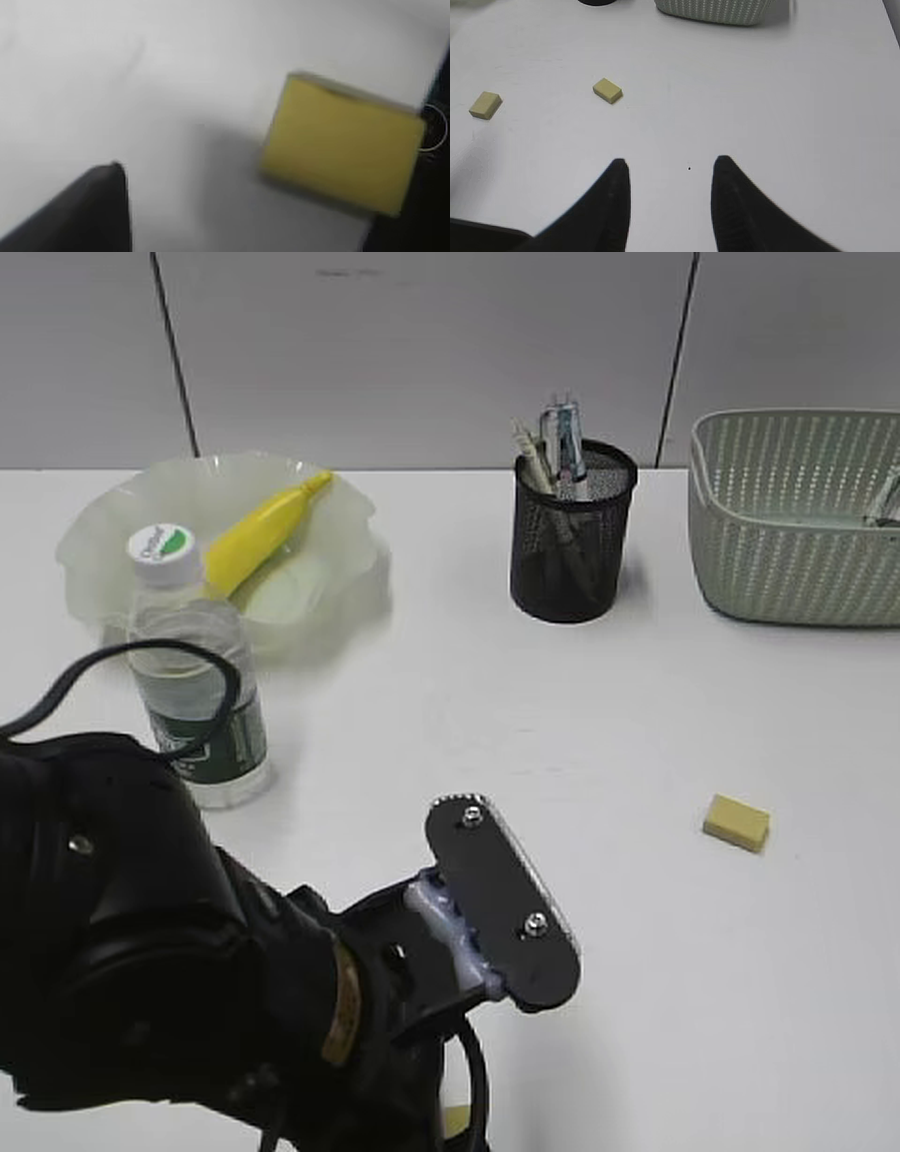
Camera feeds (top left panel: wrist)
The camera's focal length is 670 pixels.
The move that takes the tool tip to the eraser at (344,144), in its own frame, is 0.9 cm to the right, 0.0 cm up and 2.3 cm forward.
